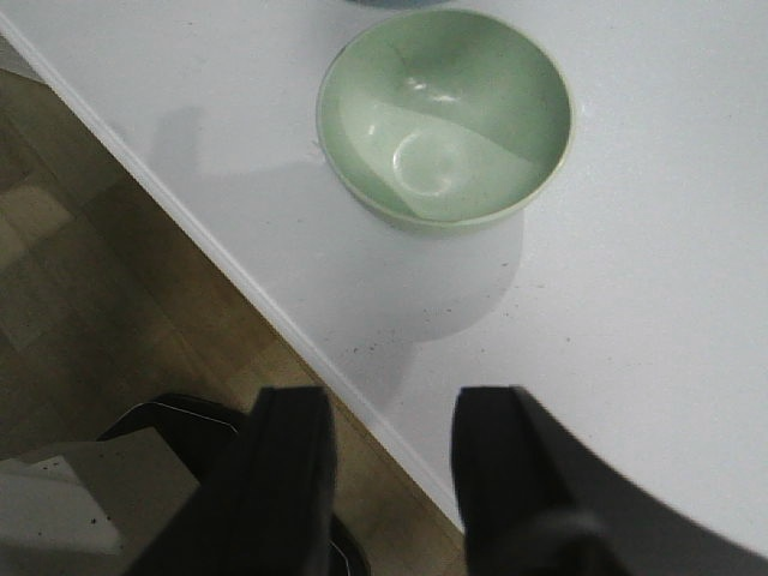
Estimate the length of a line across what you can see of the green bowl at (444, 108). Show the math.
True span ≈ 12.6 cm
Edge pixels: (317, 118), (570, 118)
Span in the image = 570 − 317 = 253 px
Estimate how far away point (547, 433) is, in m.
0.089
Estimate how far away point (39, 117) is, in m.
1.370
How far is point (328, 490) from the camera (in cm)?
9.5
